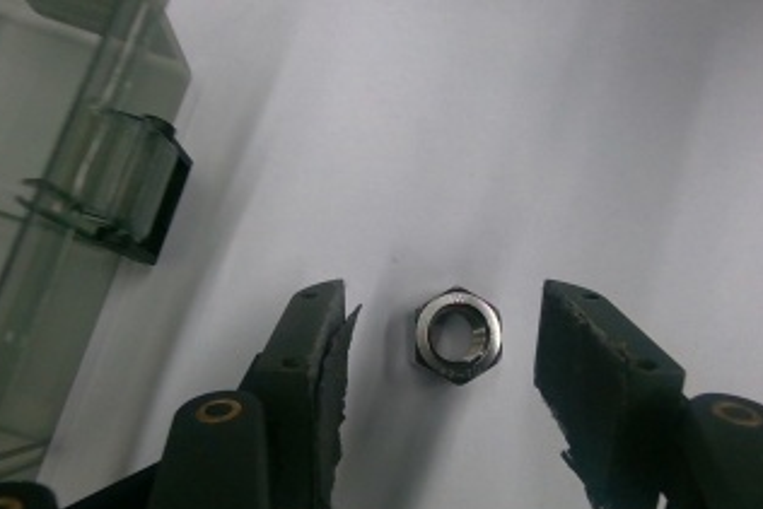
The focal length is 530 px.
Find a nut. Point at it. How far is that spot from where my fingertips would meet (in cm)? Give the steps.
Where the fingertips would meet: pixel (443, 324), depth: about 11.4 cm
Nut: pixel (457, 302), depth: about 12.3 cm
Ahead = object depth - fingertip depth = 12.3 - 11.4 = 0.9 cm
Right of the fingertips: about 0.4 cm
Down from the fingertips: about -0.4 cm
Straight-line distance = sqrt(ahead^2 + right^2 + down^2) = sqrt(0.9^2 + 0.4^2 + (-0.4)^2) = 1.1 cm
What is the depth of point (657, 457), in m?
0.07
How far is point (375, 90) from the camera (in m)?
0.14
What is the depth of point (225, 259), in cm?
12.9
